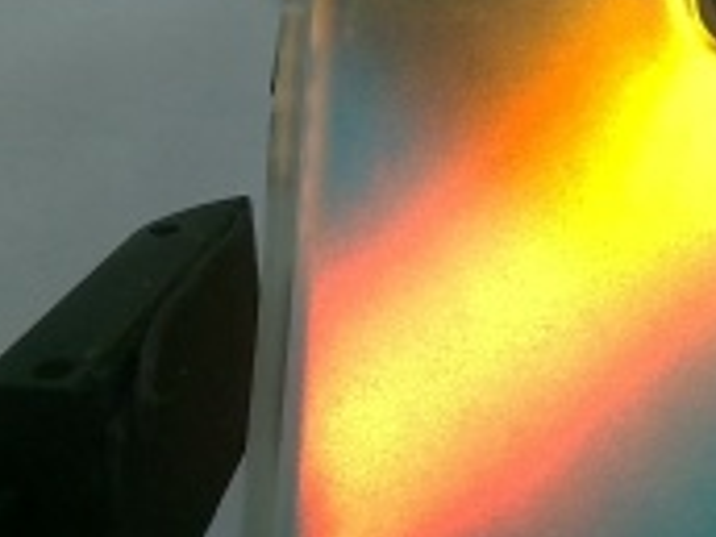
point (476, 264) range from camera:
9.0 cm
distance camera to point (39, 368):
6.9 cm
point (439, 77) / point (668, 493) distance:
4.9 cm
point (301, 68) depth value:
10.0 cm
point (439, 77) depth value:
9.7 cm
